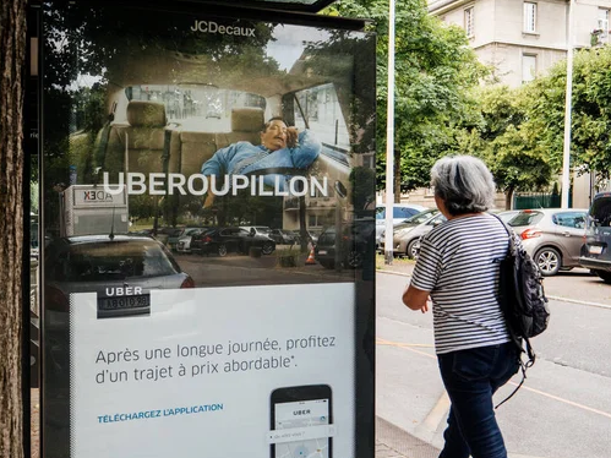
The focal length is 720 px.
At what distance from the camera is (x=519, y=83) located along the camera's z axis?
50282 mm

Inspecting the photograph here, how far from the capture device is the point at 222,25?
305 centimetres

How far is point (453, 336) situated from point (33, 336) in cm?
369

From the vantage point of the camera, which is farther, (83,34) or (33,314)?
(33,314)

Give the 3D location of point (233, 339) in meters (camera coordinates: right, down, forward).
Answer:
(-0.31, 0.47, 3.08)

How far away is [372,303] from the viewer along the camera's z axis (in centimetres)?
337

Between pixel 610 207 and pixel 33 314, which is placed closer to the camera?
pixel 33 314

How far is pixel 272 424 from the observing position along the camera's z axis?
3.20 m

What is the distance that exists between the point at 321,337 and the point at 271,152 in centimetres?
86

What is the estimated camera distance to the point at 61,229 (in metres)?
2.80

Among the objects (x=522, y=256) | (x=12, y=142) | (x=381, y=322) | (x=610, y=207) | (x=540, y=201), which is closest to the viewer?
(x=12, y=142)

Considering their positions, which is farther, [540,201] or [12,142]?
[540,201]

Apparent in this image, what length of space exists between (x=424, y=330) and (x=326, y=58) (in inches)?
278

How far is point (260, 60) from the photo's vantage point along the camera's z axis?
311 centimetres

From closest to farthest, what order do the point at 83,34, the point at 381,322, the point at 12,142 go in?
the point at 12,142
the point at 83,34
the point at 381,322

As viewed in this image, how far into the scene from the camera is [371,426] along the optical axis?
340 cm

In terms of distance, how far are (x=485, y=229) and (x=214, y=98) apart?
138 cm

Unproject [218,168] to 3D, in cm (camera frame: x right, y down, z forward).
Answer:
(-37, -26, 305)

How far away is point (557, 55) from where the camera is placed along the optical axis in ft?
172

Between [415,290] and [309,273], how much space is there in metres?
0.53

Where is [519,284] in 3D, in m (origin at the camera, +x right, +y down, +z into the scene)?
(0.97, 0.25, 3.30)

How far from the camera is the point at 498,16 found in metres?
49.7

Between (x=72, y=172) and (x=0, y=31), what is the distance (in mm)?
729
